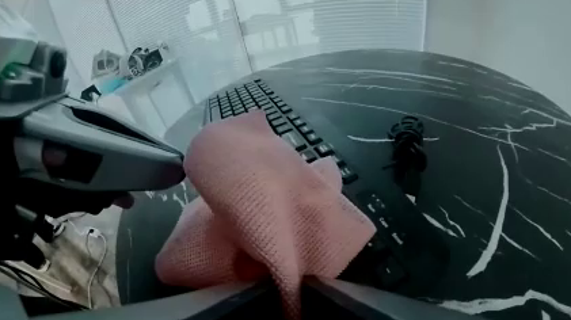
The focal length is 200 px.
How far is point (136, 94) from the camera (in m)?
0.995
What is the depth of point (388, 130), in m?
0.235
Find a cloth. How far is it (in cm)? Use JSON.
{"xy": [265, 198], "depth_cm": 10.9}
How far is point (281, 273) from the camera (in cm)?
9.7
